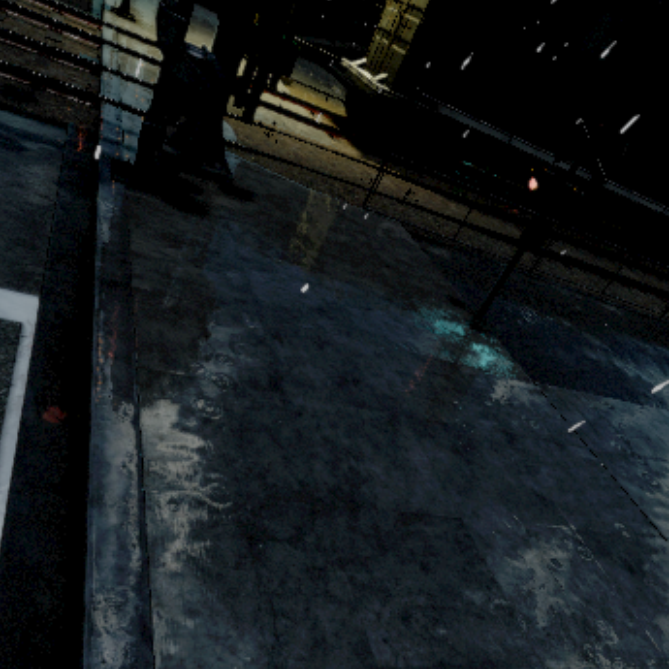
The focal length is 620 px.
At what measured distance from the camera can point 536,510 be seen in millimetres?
5402

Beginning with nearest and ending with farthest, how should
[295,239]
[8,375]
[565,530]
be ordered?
[8,375]
[565,530]
[295,239]

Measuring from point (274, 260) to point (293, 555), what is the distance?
14.8ft

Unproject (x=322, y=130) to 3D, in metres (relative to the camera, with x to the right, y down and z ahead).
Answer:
(-0.32, -5.02, 16.04)

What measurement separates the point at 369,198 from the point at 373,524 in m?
8.53

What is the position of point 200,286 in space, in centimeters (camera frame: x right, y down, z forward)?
(-136, -47, 628)

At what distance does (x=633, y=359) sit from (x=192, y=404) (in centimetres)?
967

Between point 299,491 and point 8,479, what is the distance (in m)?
1.87

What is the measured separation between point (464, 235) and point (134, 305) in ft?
28.9

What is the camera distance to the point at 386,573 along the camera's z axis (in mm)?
3981

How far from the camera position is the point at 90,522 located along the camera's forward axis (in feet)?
10.8

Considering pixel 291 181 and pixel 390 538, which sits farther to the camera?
pixel 291 181

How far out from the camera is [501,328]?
10.2 metres

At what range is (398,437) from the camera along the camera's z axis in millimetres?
5459

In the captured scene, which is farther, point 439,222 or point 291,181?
point 439,222

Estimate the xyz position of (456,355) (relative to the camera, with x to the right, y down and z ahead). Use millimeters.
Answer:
(1468, 284, 7577)

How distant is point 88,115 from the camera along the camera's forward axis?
970 cm

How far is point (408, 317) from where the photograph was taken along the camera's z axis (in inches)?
314

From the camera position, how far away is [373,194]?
1134cm

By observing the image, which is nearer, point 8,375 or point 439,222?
point 8,375

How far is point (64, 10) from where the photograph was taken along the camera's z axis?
14.8 metres

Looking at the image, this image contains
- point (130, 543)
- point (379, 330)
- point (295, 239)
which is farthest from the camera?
point (295, 239)

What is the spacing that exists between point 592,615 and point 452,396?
2.61 metres
